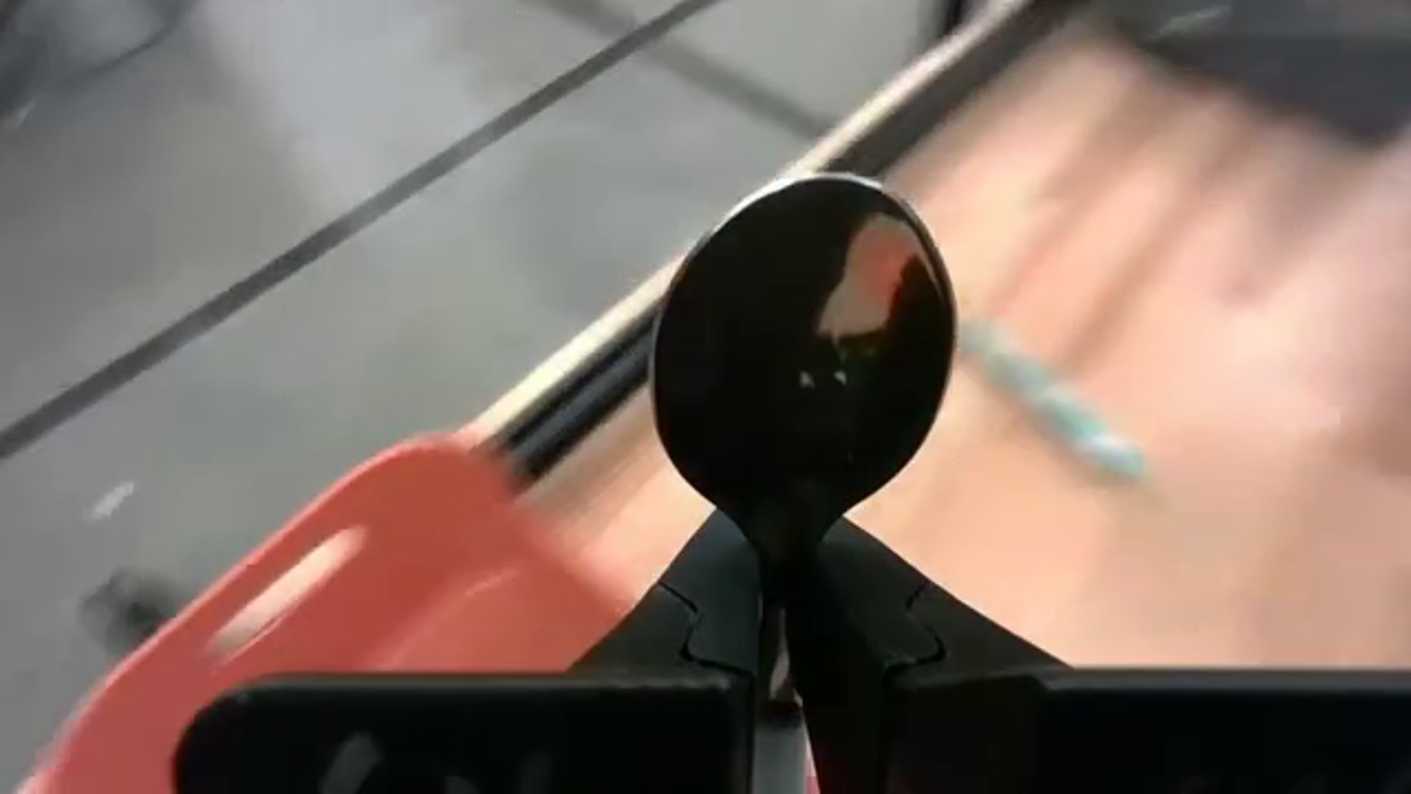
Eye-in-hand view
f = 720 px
the spoon measured width: 38 millimetres
